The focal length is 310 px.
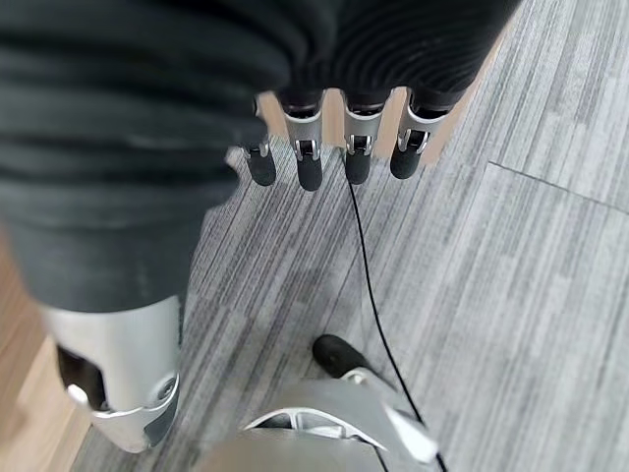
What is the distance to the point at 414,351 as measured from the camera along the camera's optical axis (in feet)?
1.928

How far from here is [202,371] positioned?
0.618 m

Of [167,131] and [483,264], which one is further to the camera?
[483,264]

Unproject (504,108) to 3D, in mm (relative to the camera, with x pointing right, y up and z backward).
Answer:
(442, 305, -663)

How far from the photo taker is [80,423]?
0.551 metres

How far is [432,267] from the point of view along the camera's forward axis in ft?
2.006

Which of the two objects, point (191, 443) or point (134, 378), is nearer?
point (134, 378)

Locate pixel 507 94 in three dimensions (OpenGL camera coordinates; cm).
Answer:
(45.3, 33.8, -66.8)

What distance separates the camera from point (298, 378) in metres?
0.599

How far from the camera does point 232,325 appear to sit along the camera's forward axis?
2.057 feet

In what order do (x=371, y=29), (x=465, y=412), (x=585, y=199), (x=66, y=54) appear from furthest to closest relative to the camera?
(x=585, y=199) → (x=465, y=412) → (x=371, y=29) → (x=66, y=54)

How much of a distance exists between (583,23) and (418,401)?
0.930m

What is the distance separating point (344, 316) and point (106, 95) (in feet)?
1.965

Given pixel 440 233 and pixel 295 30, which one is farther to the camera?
pixel 440 233

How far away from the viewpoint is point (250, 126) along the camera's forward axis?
63 mm

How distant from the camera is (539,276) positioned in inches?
23.33

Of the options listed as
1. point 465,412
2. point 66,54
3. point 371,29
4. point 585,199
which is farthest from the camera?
point 585,199

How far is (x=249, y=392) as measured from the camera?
0.603 metres

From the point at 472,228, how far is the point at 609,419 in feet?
1.351

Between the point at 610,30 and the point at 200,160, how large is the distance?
109.9 cm

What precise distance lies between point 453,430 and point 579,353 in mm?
271

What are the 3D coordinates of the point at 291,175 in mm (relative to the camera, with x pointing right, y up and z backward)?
(-16, 163, -670)

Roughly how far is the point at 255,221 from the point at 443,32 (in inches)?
23.97
